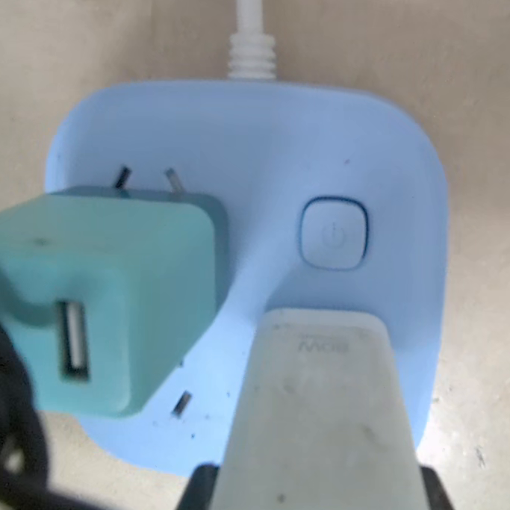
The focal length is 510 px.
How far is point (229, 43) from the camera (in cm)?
13.7
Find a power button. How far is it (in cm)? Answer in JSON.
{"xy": [334, 235], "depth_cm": 11.9}
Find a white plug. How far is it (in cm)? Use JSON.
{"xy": [316, 459], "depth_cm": 7.8}
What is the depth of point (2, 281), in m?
0.084
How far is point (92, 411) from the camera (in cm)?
8.6
